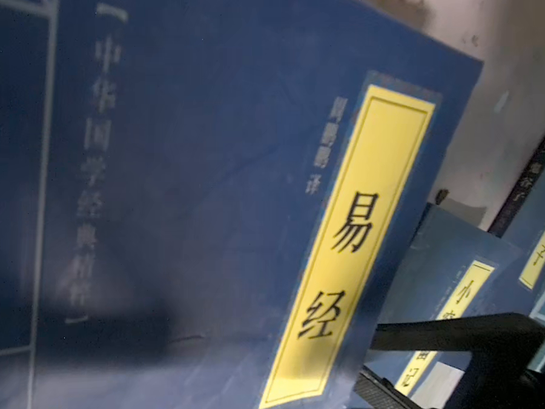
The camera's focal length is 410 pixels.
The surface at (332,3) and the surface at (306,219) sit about 4.3 cm from each other.
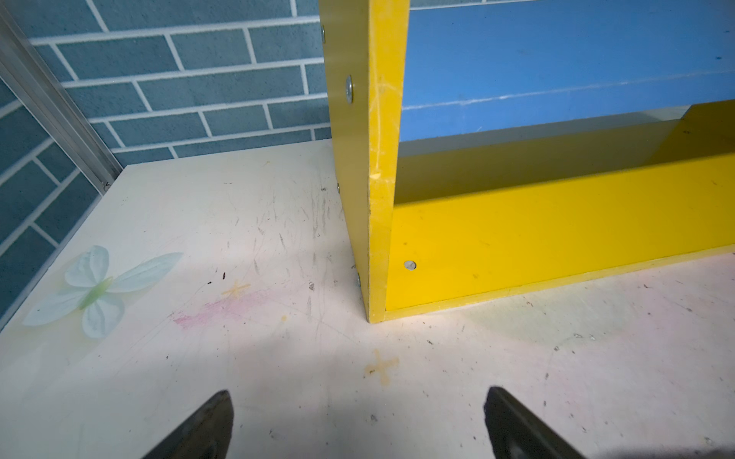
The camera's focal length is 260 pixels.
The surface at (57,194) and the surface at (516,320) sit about 54.6 cm from each other.
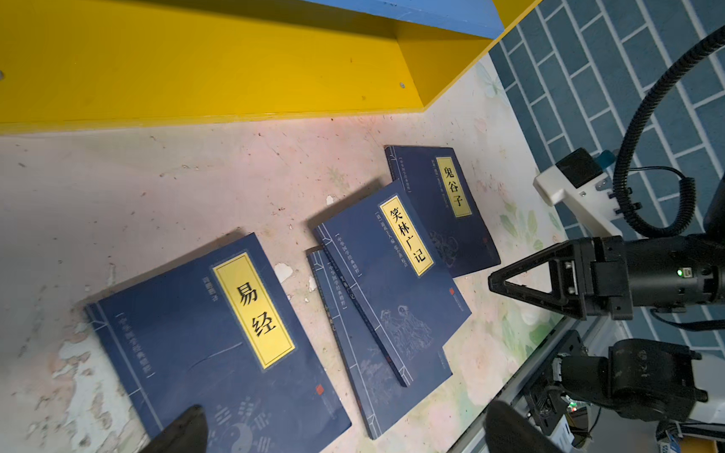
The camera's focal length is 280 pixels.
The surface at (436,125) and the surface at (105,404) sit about 49.8 cm from each other.
